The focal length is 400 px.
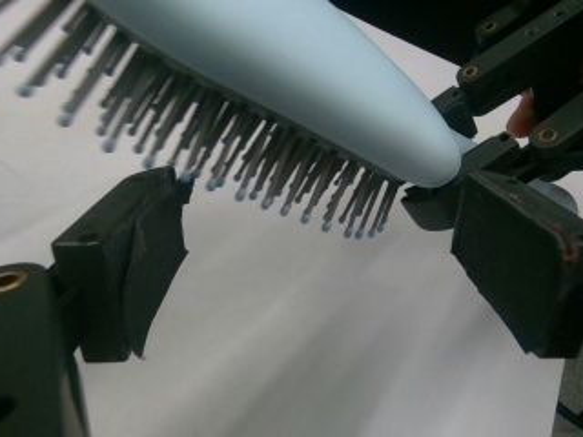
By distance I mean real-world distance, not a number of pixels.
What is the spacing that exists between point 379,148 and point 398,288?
0.134 metres

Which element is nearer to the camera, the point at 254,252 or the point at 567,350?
the point at 567,350

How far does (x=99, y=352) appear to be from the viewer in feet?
0.258

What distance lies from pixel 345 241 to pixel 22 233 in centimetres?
16.1

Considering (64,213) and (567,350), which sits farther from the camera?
(64,213)

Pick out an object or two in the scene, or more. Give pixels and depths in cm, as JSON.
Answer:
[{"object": "bristles", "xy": [277, 164], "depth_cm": 9.5}]

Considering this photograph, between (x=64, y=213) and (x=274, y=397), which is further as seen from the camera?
(x=64, y=213)

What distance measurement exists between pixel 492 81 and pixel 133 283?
14.0 cm

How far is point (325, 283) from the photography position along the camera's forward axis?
8.00 inches

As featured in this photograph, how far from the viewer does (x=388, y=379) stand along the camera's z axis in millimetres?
175

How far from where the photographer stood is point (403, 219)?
0.816 ft

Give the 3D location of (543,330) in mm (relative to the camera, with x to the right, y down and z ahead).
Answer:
(48, 21, 74)

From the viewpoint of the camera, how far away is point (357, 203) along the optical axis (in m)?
0.109

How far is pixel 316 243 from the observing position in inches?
8.67

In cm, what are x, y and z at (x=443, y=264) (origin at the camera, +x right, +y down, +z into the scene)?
(8.9, 2.7, 23.0)

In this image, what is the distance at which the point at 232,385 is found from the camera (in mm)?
160

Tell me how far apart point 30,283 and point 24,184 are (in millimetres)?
168

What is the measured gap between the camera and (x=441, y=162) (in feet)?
0.335
